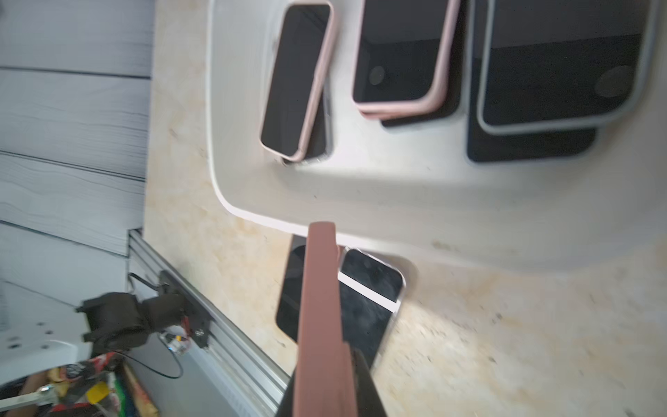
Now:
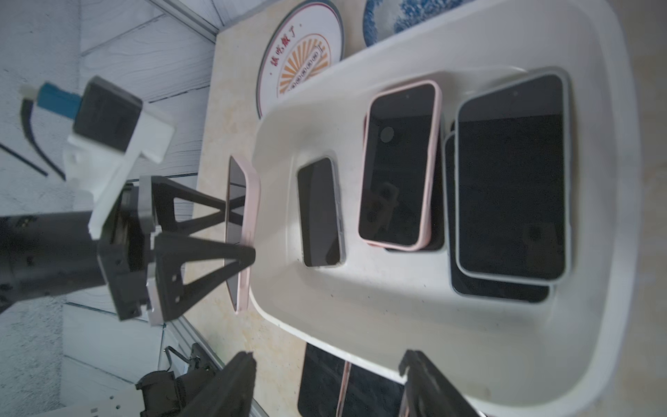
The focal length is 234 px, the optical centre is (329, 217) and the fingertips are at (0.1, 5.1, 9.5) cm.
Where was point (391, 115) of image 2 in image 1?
out of view
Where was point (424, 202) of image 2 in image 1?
[445, 31]
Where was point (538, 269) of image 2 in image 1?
[590, 105]
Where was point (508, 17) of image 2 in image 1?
out of view
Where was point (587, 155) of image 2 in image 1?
out of view
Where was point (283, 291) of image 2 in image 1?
[257, 191]
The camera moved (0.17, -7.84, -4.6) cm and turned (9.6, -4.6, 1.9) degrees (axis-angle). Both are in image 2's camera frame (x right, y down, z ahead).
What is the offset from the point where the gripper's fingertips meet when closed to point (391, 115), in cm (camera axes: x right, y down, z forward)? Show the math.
In image 1: out of view, so can't triangulate
Depth ≈ 24.2 cm
Right of the camera ≈ 6.4 cm
Down from the camera ≈ -9.8 cm
From the fingertips = (right, down, depth) - fingertips = (6.4, -9.8, 24.2) - (0.1, 5.1, 9.5) = (6.3, -14.9, 14.7) cm
Between the fingers? no
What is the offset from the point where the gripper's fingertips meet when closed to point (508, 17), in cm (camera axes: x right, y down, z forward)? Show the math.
In image 1: out of view, so can't triangulate
Depth ≈ 17.0 cm
Right of the camera ≈ 13.0 cm
Down from the camera ≈ -13.6 cm
From the fingertips = (right, down, depth) - fingertips = (13.0, -13.6, 17.0) - (0.1, 5.1, 9.5) = (12.9, -18.7, 7.5) cm
Between the fingers? no
